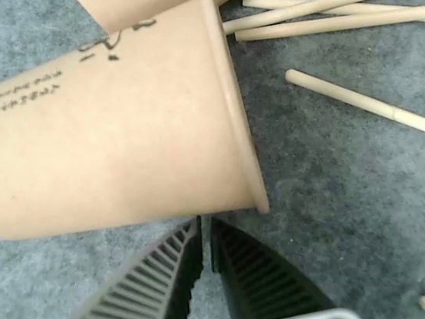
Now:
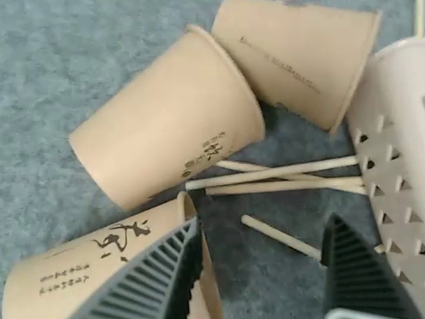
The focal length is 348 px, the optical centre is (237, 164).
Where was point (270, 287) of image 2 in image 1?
[336, 160]
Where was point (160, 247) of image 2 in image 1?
on the gripper
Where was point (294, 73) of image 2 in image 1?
out of view
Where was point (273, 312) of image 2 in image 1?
[343, 192]
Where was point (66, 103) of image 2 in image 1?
out of view
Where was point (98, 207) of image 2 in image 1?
hidden
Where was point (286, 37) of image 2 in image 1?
out of view
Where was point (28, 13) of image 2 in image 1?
out of view
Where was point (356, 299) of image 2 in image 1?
on the gripper
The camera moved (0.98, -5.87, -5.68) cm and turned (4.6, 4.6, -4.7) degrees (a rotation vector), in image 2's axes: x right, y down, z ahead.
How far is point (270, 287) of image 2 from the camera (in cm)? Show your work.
Same point in image 1: (336, 160)
Lens distortion: small
Without the rotation = (336, 160) rotated by (-4.6, -4.6, 4.7) degrees = (306, 195)
Disparity in y = 195 - 287 = -92 px
Pixels from centre = 195 - 164 = 31 px
Depth = (focal length * move down - pixels from centre * move ahead) / disparity = (348 * (-5.87) - 31 * (-5.68)) / (-92) = (-2042.76 - (-176.08)) / (-92) = -1866.68 / (-92) = 20.3 cm
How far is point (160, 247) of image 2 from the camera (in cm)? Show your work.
Same point in image 1: it moves with the camera, so can't triangulate
Estimated depth: about 10.8 cm
